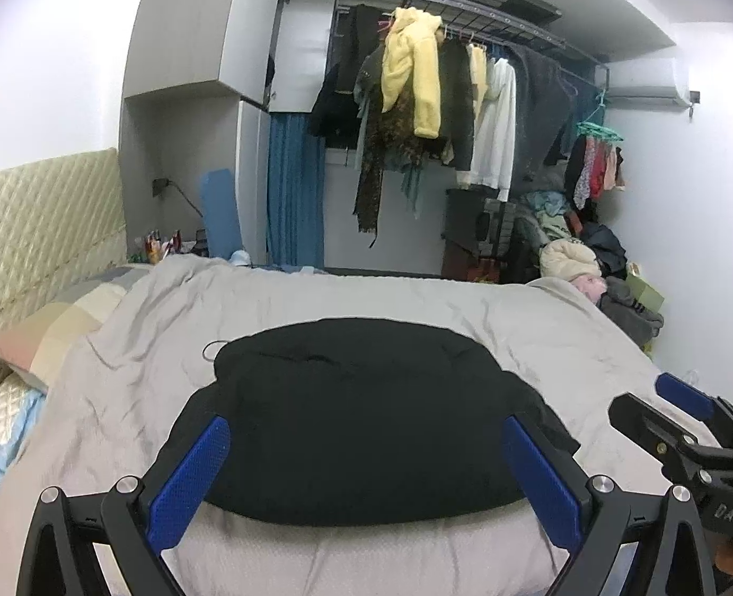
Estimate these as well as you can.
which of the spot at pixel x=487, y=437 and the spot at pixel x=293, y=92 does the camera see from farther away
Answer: Checking the spot at pixel x=487, y=437 against the spot at pixel x=293, y=92, the farther from the camera turns out to be the spot at pixel x=293, y=92.
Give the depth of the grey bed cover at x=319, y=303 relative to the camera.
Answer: From the viewpoint of this photo, the grey bed cover at x=319, y=303 is 36.4 in away.
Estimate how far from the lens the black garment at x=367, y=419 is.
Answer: The estimated depth of the black garment at x=367, y=419 from the camera is 13.6 in.
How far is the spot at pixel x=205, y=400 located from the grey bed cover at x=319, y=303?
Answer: The distance from the spot at pixel x=205, y=400 to the grey bed cover at x=319, y=303 is 23.1 in.
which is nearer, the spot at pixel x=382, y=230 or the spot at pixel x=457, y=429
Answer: Comparing the spot at pixel x=382, y=230 with the spot at pixel x=457, y=429, the nearer to the camera is the spot at pixel x=457, y=429.
